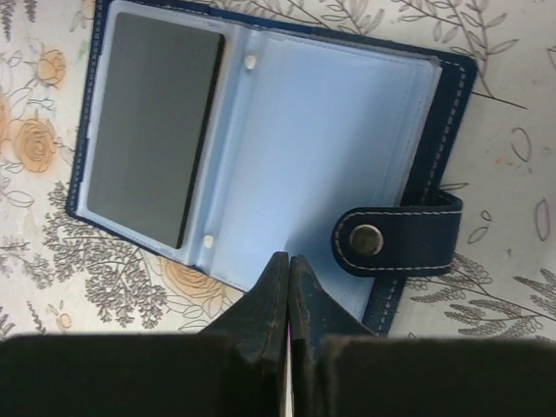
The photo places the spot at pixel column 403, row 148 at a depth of 13.6 cm.
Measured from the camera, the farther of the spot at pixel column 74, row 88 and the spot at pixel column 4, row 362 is the spot at pixel column 74, row 88.
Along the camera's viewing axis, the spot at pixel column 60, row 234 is 21.7 cm out.
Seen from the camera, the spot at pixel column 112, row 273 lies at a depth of 20.5 cm.
